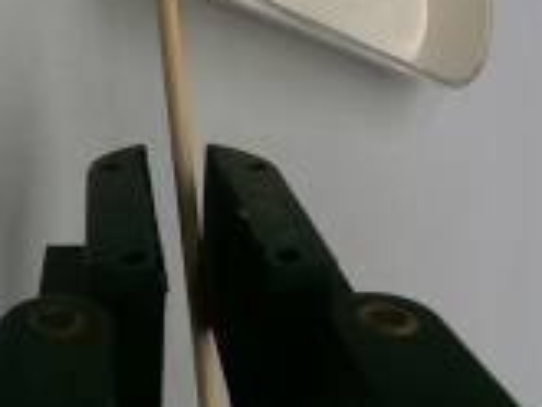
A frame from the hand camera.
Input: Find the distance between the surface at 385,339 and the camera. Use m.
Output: About 0.065m.
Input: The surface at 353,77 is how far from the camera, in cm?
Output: Close to 20.8cm.
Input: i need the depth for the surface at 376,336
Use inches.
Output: The camera is 2.6in from the surface at 376,336.
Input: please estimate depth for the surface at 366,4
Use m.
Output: Somewhere near 0.208m.
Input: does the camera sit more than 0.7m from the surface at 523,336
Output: No.
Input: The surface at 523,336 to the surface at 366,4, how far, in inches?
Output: I get 6.2in.
